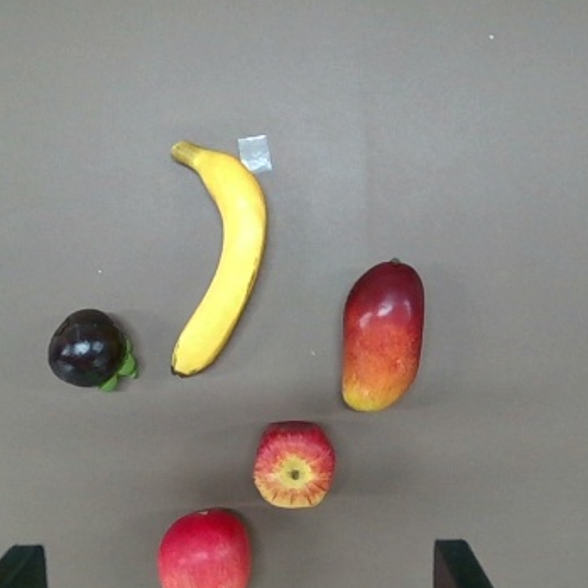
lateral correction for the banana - left
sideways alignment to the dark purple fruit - 0.14 metres left
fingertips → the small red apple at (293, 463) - 0.34 metres
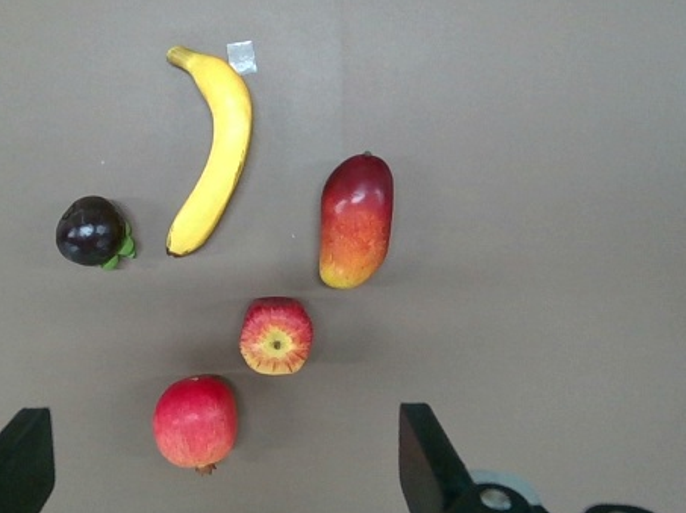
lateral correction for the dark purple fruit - left
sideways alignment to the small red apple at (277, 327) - 0.02 metres right
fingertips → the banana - 0.38 metres
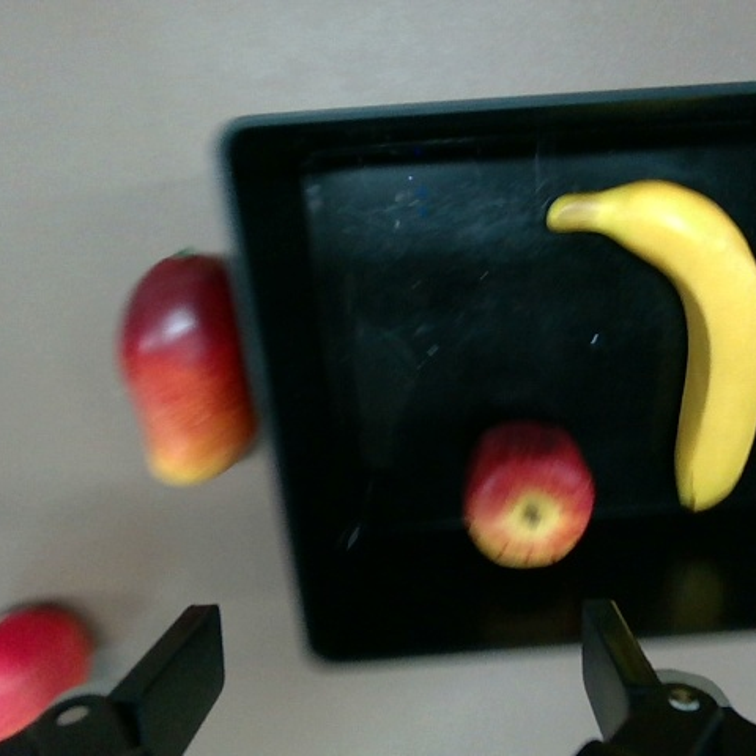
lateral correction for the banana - right
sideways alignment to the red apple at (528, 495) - 0.05 metres right
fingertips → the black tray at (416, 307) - 0.20 metres
